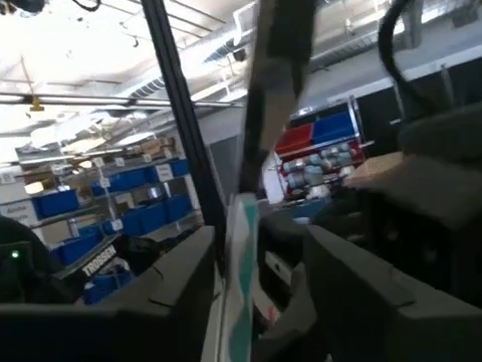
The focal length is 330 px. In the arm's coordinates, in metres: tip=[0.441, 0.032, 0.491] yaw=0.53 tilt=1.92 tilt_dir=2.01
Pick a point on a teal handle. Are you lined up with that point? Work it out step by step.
Teal handle: at (241, 250)
Going straight down, the gripper lands at: (258, 238)
Gap right in the image ≈ -0.006 m
Gap up in the image ≈ 0.000 m
Image right, in the arm's axes = (cos(yaw), sin(yaw)) = (cos(0.53), sin(0.53)) = (0.863, 0.506)
Image up, in the arm's axes = (-sin(yaw), cos(yaw)) = (-0.506, 0.863)
Move = gap right × image right + gap up × image up = -0.006 × (0.863, 0.506) + 0.000 × (-0.506, 0.863) = (-0.005, -0.003) m
New position = tip + move = (0.441, 0.032) + (-0.005, -0.003) = (0.436, 0.029) m
Length of the move = √((-0.005)² + (-0.003)²) = 0.006 m
Lined up (within 0.02 m)? 0.006 < 0.02, so yes
